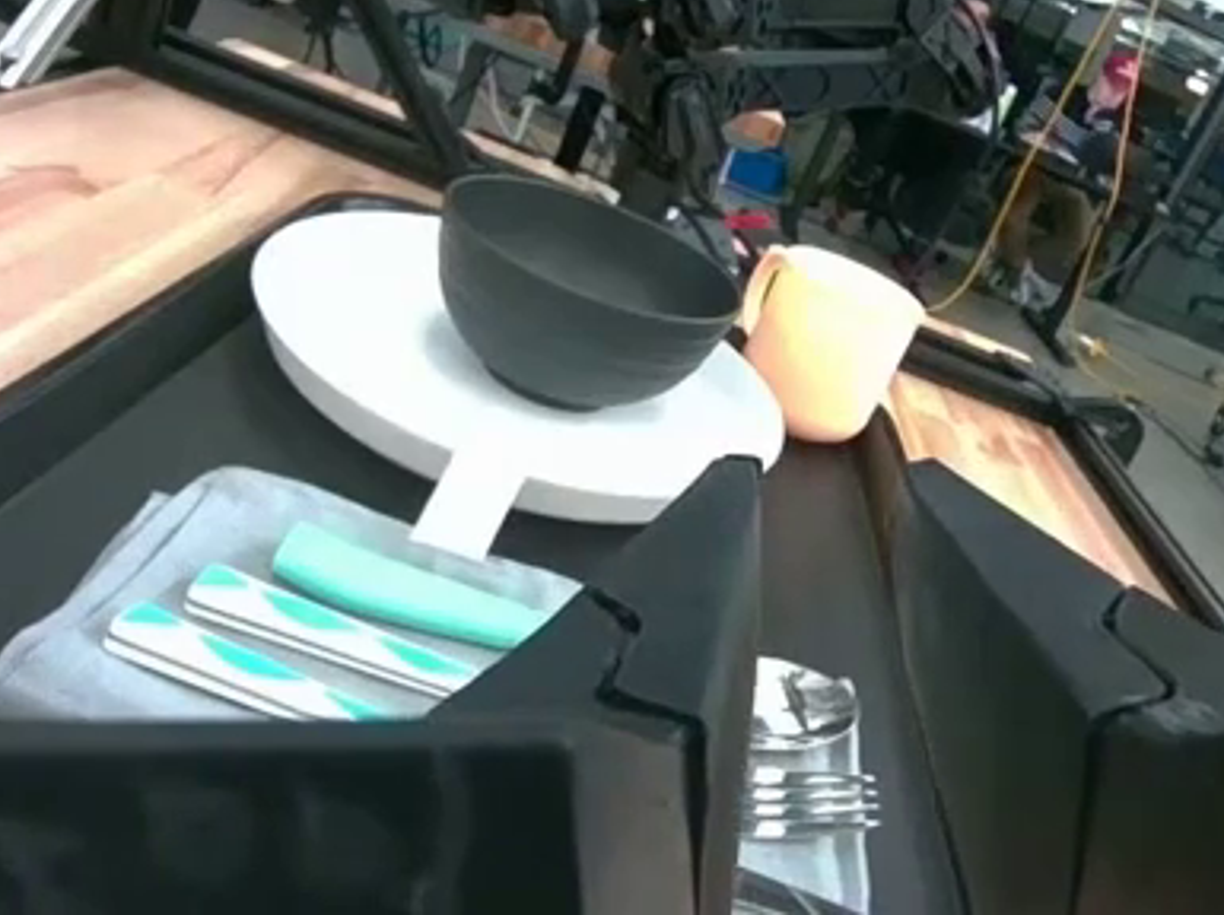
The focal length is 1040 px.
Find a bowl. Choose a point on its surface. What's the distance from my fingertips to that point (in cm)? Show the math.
Where the fingertips would meet: at (850, 514), depth ≈ 10.9 cm
Bowl: at (583, 297), depth ≈ 43.1 cm
Ahead = object depth − fingertip depth = 43.1 − 10.9 = 32.2 cm
Right of the fingertips ≈ -8.0 cm
Down from the fingertips ≈ -3.5 cm
Total distance = √(ahead² + right² + down²) = √(32.2² + (-8.0)² + (-3.5)²) = 33.4 cm
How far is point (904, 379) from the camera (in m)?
0.766
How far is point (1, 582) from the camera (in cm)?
29.5
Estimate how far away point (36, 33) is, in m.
0.609
